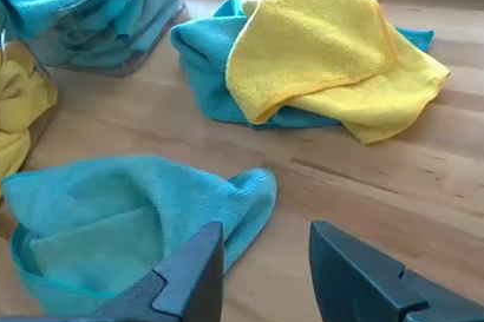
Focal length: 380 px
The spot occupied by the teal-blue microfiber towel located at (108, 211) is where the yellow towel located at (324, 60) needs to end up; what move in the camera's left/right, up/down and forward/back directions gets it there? Left 18.3 cm / down 12.6 cm / forward 1.3 cm
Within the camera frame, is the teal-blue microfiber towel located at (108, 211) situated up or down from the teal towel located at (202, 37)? Down
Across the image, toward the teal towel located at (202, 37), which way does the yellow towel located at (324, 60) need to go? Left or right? Left
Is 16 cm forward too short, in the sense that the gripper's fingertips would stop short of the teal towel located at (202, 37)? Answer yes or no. Yes
